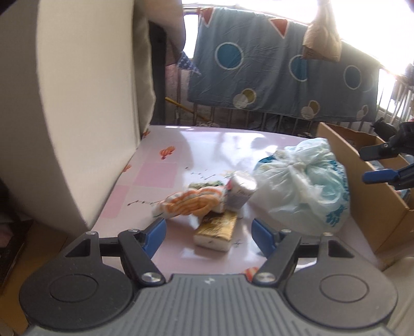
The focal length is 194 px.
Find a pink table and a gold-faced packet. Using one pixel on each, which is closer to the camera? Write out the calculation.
Pink table: at (165, 178), depth ~ 44.2 cm
Gold-faced packet: at (217, 228), depth ~ 28.7 cm
Depths: 28.7 < 44.2
Closer to the camera: gold-faced packet
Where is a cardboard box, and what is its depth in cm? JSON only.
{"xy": [362, 191], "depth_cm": 31.4}
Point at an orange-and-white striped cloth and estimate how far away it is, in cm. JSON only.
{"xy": [191, 204], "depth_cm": 30.1}
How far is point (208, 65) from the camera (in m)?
1.335
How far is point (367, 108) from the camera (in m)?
1.290
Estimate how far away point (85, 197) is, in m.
0.304
